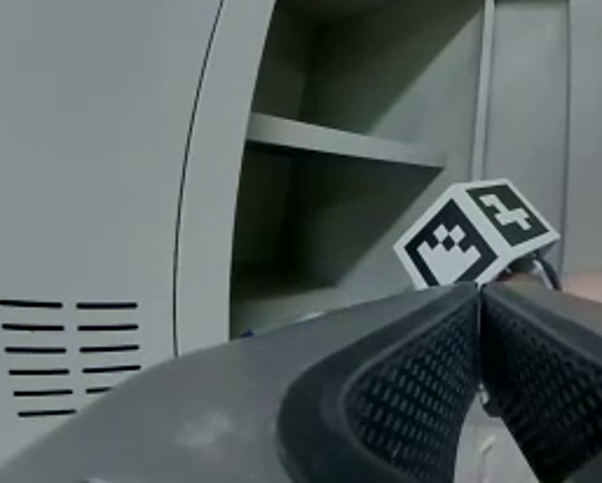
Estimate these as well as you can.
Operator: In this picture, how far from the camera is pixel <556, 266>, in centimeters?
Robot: About 29.8 cm from the camera.
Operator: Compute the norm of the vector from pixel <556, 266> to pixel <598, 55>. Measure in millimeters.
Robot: They're about 227 mm apart.
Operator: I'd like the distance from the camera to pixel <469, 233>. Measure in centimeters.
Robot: Roughly 20.5 cm.
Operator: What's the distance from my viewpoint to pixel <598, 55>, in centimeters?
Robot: The depth is 22.6 cm.
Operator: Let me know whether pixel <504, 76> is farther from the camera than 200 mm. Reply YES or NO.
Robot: YES
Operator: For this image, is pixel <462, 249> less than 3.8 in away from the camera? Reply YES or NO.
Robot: NO
